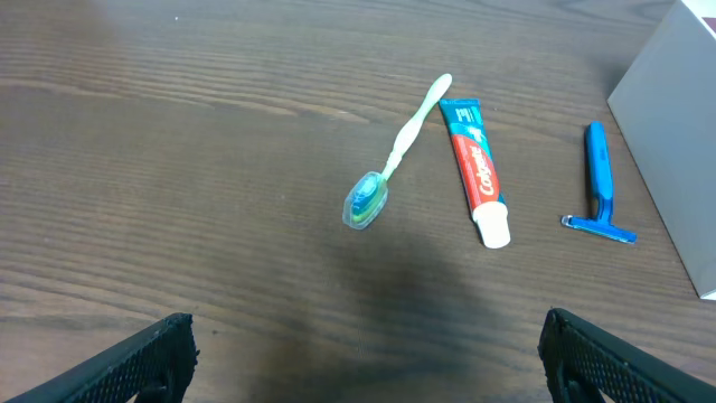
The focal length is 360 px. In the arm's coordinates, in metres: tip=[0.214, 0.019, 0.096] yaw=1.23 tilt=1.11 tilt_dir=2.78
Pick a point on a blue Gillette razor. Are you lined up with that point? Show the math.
Blue Gillette razor: pixel (597, 225)
Where the gripper would land if lowered straight down: (349, 401)
Error right in the picture ~ 0.160 m
Error up in the picture ~ 0.100 m
Picture right, in the arm's axes = (cos(yaw), sin(yaw)) = (cos(1.23), sin(1.23)) = (0.334, 0.942)
Picture up, in the arm's axes = (-sin(yaw), cos(yaw)) = (-0.942, 0.334)
Move = error right * picture right + error up * picture up = 0.160 * (0.334, 0.942) + 0.100 * (-0.942, 0.334) = (-0.041, 0.184) m
Goal = tip + move = (0.214, 0.019) + (-0.041, 0.184) = (0.173, 0.203) m
Length of the move = sqrt((-0.041)**2 + 0.184**2) = 0.189 m
Lined up (within 0.02 m)? 0.189 >= 0.02, so no
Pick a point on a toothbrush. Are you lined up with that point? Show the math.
Toothbrush: pixel (366, 199)
Where the gripper would land if lowered straight down: (349, 401)
Error right in the picture ~ 0.008 m
Error up in the picture ~ 0.112 m
Picture right, in the arm's axes = (cos(yaw), sin(yaw)) = (cos(1.23), sin(1.23)) = (0.334, 0.942)
Picture up, in the arm's axes = (-sin(yaw), cos(yaw)) = (-0.942, 0.334)
Move = error right * picture right + error up * picture up = 0.008 * (0.334, 0.942) + 0.112 * (-0.942, 0.334) = (-0.103, 0.045) m
Goal = tip + move = (0.214, 0.019) + (-0.103, 0.045) = (0.111, 0.064) m
Length of the move = sqrt((-0.103)**2 + 0.045**2) = 0.112 m
Lined up (within 0.02 m)? 0.112 >= 0.02, so no
